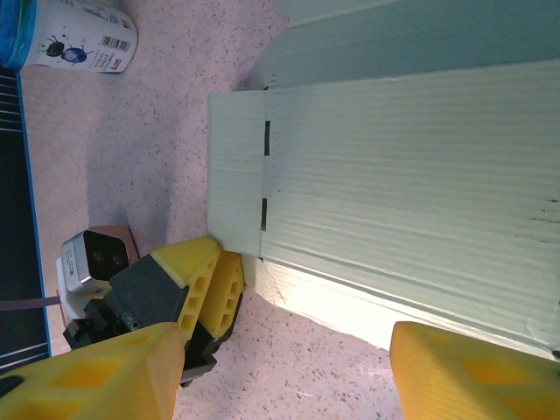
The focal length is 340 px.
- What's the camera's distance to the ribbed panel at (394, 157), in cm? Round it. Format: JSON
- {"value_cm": 15}
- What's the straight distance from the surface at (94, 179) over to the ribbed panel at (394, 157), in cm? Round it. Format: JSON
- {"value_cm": 41}
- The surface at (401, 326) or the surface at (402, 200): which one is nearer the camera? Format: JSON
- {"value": "surface at (401, 326)"}
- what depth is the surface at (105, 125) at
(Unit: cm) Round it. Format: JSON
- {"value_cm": 41}
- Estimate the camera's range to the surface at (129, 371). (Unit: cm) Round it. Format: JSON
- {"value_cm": 7}
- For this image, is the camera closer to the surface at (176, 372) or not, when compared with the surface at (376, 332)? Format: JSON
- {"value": true}
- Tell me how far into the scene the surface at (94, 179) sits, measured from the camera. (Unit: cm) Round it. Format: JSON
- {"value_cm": 44}
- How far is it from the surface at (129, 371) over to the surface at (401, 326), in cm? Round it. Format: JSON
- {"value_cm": 6}
